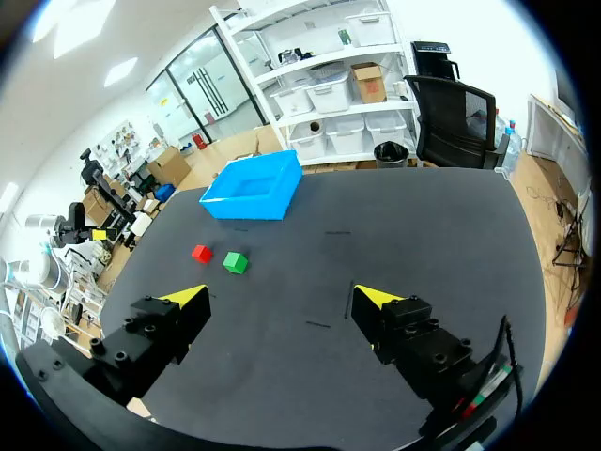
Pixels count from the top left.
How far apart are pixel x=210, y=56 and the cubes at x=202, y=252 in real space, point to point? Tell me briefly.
148.8 inches or so.
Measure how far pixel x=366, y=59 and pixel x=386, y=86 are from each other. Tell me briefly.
Best guess: 11.0 inches.
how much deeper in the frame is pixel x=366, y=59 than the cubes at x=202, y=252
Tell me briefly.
by 27.8 inches
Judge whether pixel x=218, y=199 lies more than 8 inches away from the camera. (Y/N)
Y
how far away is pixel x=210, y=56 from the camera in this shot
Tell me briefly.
I'd estimate 95.6 inches.
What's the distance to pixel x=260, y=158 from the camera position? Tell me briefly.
Approximately 20.0 inches.
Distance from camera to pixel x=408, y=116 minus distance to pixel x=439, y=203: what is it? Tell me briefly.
Estimated 36.3 inches.
